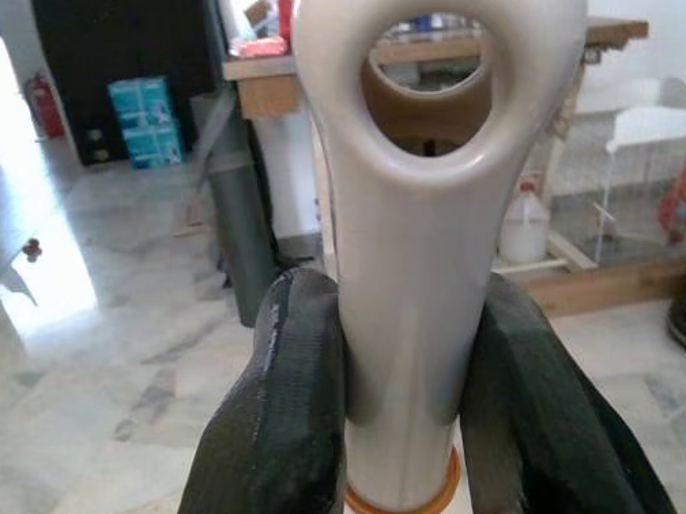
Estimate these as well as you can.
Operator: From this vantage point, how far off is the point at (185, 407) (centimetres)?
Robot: 127.3 centimeters
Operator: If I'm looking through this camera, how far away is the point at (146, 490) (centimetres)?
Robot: 106.5 centimeters
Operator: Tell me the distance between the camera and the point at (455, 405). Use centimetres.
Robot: 8.8 centimeters
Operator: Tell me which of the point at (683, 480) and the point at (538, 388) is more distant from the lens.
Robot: The point at (683, 480)
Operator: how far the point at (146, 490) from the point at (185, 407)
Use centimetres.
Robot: 23.3 centimeters
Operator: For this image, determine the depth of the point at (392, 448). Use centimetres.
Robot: 9.2 centimeters
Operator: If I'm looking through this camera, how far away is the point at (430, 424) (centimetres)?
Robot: 8.8 centimeters
